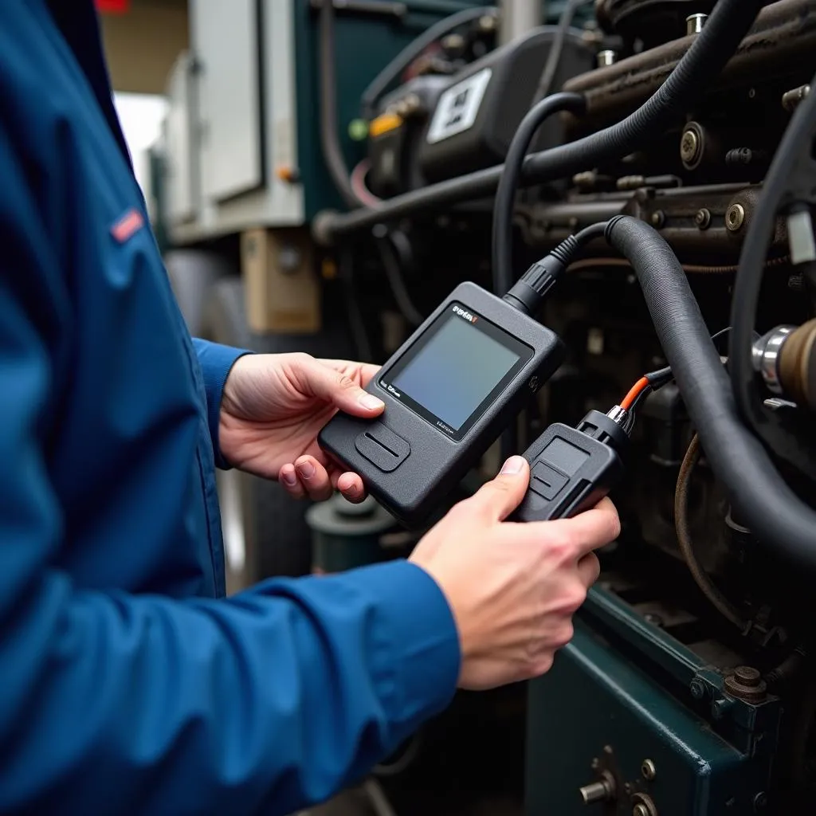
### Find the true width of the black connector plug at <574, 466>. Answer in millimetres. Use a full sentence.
The black connector plug at <574, 466> has a width of 52 mm.

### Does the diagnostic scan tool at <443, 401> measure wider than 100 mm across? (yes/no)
No

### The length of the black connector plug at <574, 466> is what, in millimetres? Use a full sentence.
Along its longest axis, the black connector plug at <574, 466> measures 91 mm.

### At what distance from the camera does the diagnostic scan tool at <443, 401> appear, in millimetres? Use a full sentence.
The camera sees the diagnostic scan tool at <443, 401> at a depth of 816 mm.

